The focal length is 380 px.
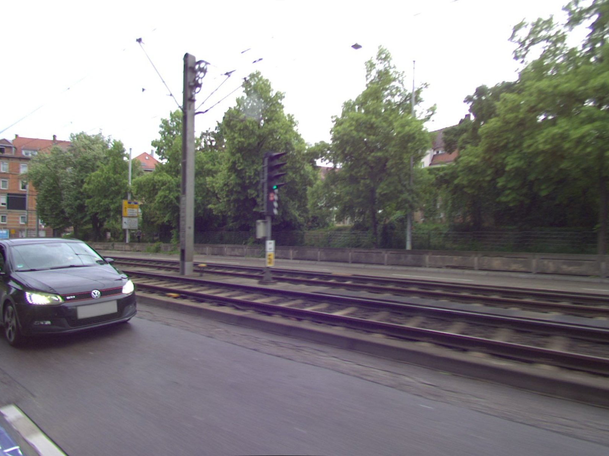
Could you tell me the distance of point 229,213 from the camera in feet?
91.8

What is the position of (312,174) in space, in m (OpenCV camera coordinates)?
(0.54, -3.65, 26.78)

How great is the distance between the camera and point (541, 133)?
1559 centimetres

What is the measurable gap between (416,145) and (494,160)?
518cm

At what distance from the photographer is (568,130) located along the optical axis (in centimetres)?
1360

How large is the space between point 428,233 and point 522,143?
32.7ft

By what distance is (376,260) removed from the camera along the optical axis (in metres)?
20.0

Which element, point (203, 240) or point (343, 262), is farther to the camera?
point (203, 240)

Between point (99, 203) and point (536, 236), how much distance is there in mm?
38705

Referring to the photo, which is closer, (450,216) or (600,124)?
(600,124)

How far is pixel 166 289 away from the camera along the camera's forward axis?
10148mm

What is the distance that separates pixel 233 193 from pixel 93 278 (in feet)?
66.3

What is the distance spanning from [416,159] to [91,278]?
1842 centimetres

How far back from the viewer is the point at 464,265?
1728 centimetres

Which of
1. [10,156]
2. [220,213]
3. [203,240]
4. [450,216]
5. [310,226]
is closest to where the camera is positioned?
[450,216]

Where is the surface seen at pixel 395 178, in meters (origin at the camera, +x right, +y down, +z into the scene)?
(4.59, -2.44, 19.63)

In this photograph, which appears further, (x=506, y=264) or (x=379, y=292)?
(x=506, y=264)

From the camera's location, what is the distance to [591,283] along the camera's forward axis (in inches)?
544

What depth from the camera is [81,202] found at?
41689 millimetres

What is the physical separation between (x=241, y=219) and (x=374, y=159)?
17.0 meters

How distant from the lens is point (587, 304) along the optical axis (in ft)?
26.7

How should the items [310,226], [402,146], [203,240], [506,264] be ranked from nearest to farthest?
[506,264], [402,146], [310,226], [203,240]

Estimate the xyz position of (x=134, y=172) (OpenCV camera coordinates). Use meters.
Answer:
(-19.37, -6.18, 42.17)
